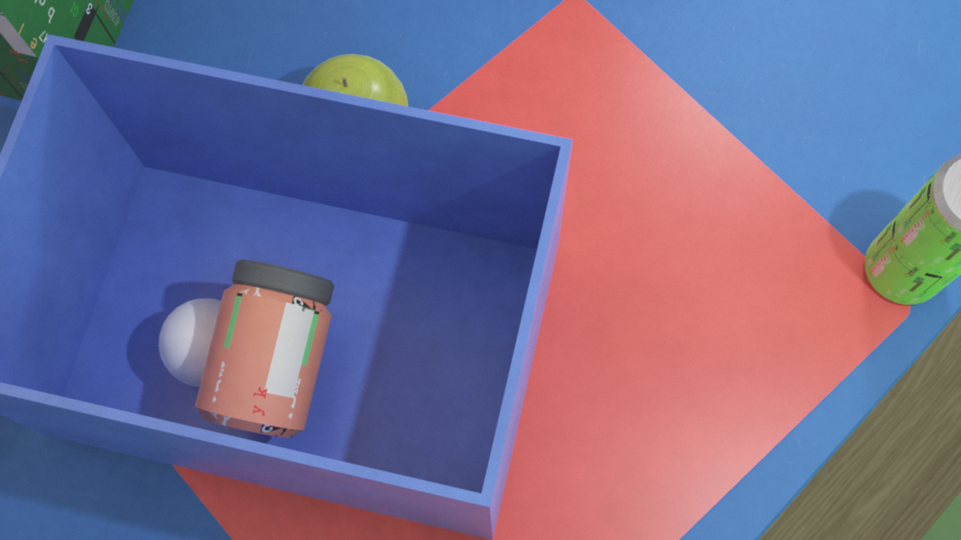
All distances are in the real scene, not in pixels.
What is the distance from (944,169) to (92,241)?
1.722 feet

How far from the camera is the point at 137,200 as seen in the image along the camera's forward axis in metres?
0.77

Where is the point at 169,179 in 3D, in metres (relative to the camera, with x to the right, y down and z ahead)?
(-0.217, -0.063, 0.777)

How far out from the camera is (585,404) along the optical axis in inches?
28.48

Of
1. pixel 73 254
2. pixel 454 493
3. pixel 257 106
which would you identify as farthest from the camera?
pixel 73 254

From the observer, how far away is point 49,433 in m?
0.70

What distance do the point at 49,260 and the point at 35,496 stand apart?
6.23 inches

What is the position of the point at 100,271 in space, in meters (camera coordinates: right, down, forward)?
(-0.254, 0.001, 0.745)

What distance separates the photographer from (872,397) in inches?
28.45

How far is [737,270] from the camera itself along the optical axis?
2.464 ft

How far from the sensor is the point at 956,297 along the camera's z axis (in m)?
0.74

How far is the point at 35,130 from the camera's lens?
622 millimetres

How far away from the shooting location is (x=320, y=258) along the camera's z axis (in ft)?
2.48

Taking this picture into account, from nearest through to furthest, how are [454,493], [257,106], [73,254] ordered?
[454,493] < [257,106] < [73,254]

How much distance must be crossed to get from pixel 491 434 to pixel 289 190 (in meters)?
0.21

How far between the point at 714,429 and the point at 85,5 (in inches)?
20.08

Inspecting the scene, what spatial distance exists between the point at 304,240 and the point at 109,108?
0.15 metres

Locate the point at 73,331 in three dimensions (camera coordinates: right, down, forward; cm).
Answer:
(-26.5, 4.0, 72.4)

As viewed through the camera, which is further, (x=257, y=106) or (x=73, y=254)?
(x=73, y=254)

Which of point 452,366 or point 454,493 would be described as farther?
point 452,366

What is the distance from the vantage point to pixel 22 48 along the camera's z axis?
0.71 m

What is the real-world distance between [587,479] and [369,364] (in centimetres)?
16.0
